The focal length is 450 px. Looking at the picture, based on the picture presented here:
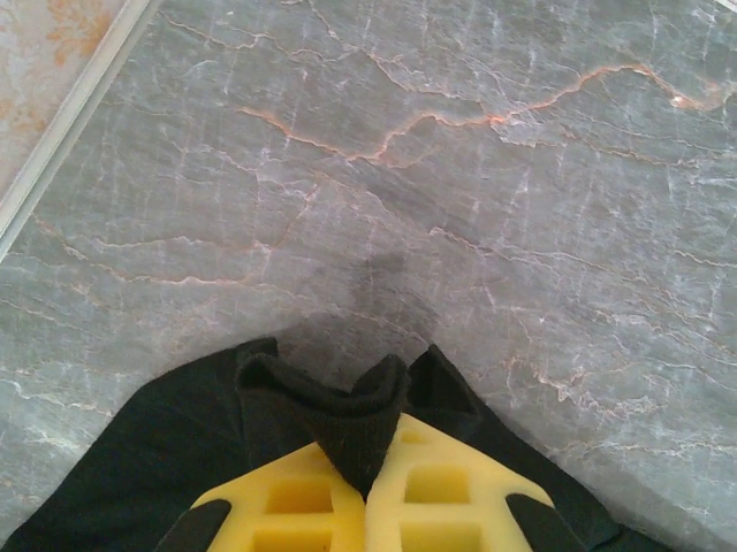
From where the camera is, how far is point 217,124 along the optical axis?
0.245m

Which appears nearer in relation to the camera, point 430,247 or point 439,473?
point 439,473

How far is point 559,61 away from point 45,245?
0.296 metres

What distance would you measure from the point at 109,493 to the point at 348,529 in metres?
0.237

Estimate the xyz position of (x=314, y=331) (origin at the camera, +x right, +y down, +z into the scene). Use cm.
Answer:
(-2.6, 2.9, 24.3)

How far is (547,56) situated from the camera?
9.40 inches

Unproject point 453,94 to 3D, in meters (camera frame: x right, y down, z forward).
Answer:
(0.048, -0.097, 0.240)

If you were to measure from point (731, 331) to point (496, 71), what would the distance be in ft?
0.605

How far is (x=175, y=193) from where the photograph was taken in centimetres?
24.6

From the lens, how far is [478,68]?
240 mm

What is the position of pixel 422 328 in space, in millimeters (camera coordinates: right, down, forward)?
(31, 27, 241)

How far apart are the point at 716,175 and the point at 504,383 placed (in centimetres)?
15.6

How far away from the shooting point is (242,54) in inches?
9.62

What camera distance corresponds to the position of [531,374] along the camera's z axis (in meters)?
0.239

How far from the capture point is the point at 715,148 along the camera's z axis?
0.773 ft

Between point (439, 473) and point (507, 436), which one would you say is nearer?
point (439, 473)

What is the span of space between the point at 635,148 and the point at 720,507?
0.635 ft

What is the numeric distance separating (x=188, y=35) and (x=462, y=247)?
0.189 meters

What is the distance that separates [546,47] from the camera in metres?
0.239

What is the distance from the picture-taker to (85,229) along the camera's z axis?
0.811ft
